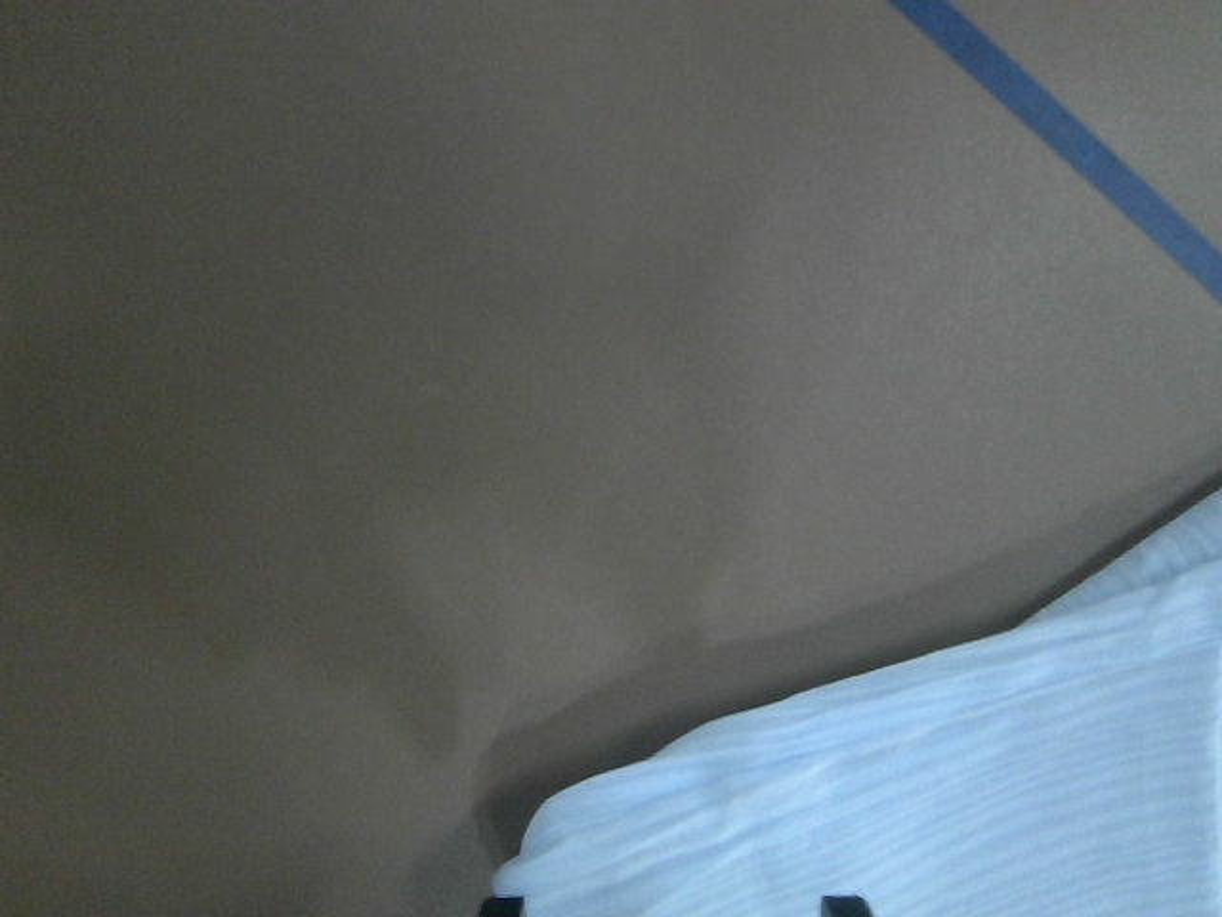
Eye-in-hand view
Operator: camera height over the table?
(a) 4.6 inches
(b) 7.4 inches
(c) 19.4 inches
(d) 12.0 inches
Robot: b
